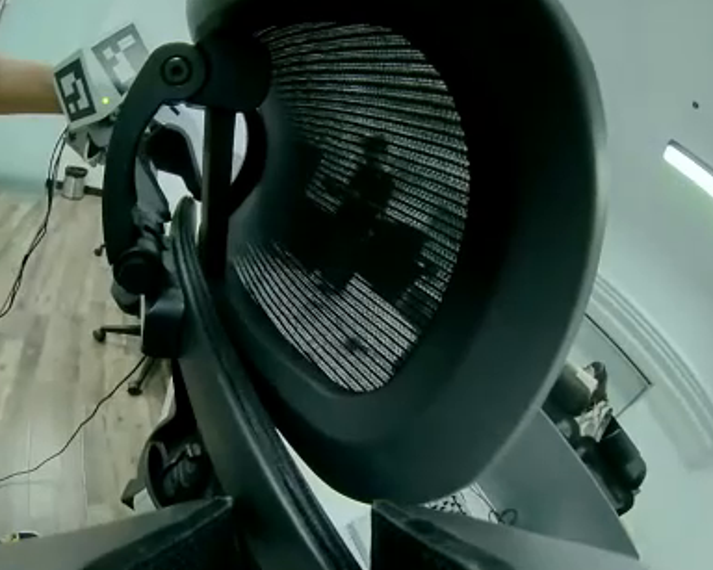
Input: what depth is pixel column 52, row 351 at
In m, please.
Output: 0.803 m
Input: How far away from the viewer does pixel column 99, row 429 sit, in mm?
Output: 696 mm
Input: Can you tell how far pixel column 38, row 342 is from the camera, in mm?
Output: 776 mm
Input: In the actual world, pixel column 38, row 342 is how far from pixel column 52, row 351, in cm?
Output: 10.1 cm
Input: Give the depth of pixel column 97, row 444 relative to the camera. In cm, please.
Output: 64.4 cm
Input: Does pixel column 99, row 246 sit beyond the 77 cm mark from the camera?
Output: yes
